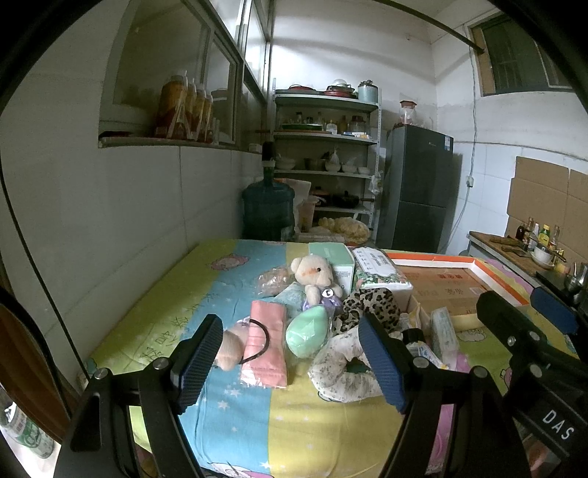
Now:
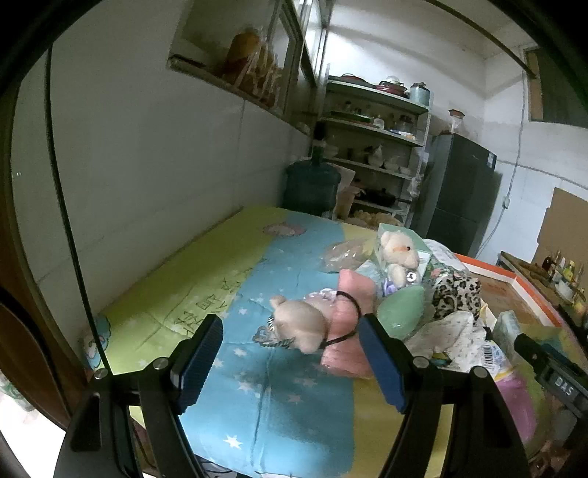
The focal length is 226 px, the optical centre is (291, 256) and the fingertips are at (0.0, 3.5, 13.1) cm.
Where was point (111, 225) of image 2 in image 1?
[83, 290]
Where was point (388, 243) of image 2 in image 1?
[298, 269]
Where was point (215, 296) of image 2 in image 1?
[169, 332]
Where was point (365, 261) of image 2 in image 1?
[290, 284]
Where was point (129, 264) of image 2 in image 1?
[103, 316]
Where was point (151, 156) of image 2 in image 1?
[103, 227]
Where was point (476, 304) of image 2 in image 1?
[391, 311]
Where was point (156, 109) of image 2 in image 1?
[98, 187]
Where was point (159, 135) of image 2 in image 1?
[105, 208]
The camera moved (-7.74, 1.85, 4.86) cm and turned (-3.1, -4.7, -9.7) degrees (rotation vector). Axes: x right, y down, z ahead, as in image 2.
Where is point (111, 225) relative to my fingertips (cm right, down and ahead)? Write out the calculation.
Match in image 1: (83, 290)
Lens distortion: too large to triangulate
Depth ≈ 17.7 cm
Right of the camera ≈ -18.6 cm
Down from the camera ≈ -3.2 cm
Offset = (right, down, depth) - fingertips = (-18.6, -3.2, 17.7) - (0.0, 3.5, 13.1) = (-18.6, -6.7, 4.6) cm
Between the fingers? no
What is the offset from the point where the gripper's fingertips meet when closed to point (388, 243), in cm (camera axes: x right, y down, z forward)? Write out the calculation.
Match in image 1: (298, 269)
Lens distortion: too large to triangulate
Depth ≈ 23.5 cm
Right of the camera ≈ 10.7 cm
Down from the camera ≈ -1.4 cm
Offset = (right, down, depth) - fingertips = (10.7, -1.4, 23.5) - (0.0, 3.5, 13.1) = (10.7, -4.9, 10.4) cm
Between the fingers? no
